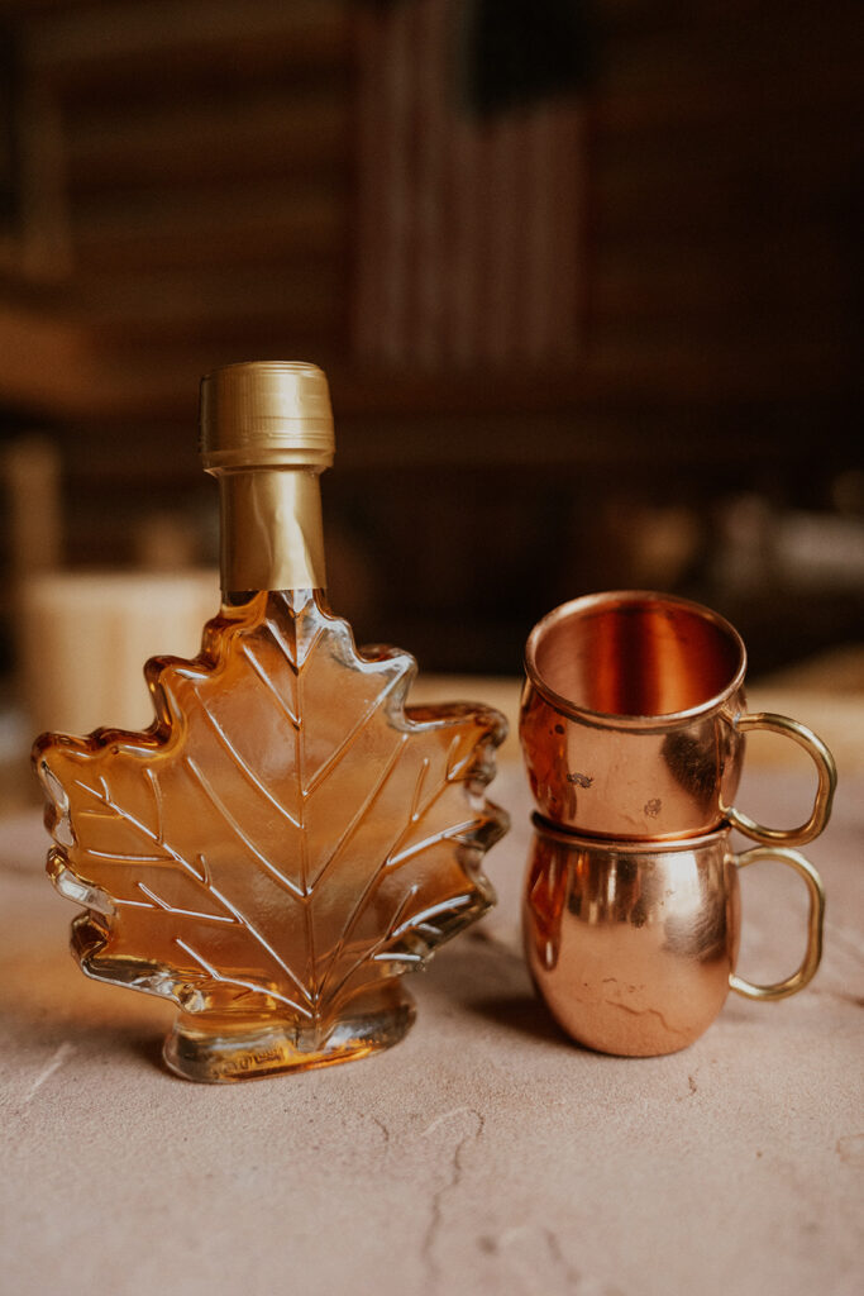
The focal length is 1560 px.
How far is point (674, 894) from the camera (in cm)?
35.9
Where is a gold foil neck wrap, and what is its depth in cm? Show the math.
Pixel: (266, 417)
Endpoints: (201, 418), (332, 417)
Apparent size = √((332 − 201)² + (418 − 417)²) = 131 px
Real size ≈ 2.9 cm
Distance = focal length × real size / apparent size = 1560 × 2.9 / 131 = 34.5 cm
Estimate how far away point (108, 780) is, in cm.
36.4
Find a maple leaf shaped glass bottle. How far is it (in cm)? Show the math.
Pixel: (272, 789)
Endpoints: (267, 1073), (277, 363)
Apparent size = √((277 − 267)² + (1073 − 363)²) = 710 px
Real size ≈ 16.7 cm
Distance = focal length × real size / apparent size = 1560 × 16.7 / 710 = 36.7 cm
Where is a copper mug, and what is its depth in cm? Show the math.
Pixel: (647, 722)
Endpoints: (528, 644), (820, 830)
Apparent size = √((820 − 528)² + (830 − 644)²) = 346 px
Real size ≈ 8.1 cm
Distance = focal length × real size / apparent size = 1560 × 8.1 / 346 = 36.5 cm
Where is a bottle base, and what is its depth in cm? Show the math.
Pixel: (283, 1040)
Endpoints: (165, 1059), (414, 1018)
Apparent size = √((414 − 165)² + (1059 − 1018)²) = 252 px
Real size ≈ 5.9 cm
Distance = focal length × real size / apparent size = 1560 × 5.9 / 252 = 36.5 cm
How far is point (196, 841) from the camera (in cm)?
36.7
